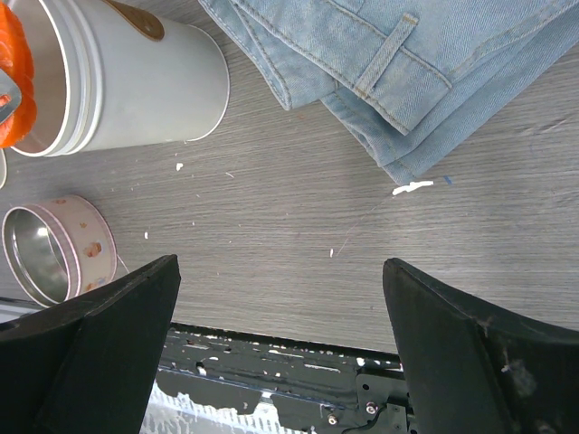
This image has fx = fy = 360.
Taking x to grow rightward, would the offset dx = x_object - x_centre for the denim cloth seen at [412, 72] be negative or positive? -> positive
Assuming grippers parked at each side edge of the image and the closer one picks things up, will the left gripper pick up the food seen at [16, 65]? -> yes
